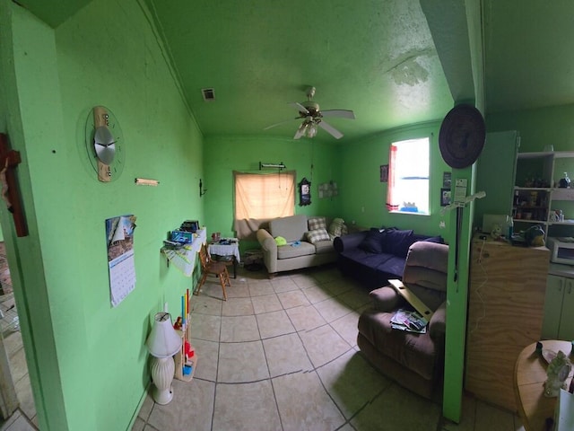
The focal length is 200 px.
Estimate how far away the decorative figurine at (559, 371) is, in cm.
78.2
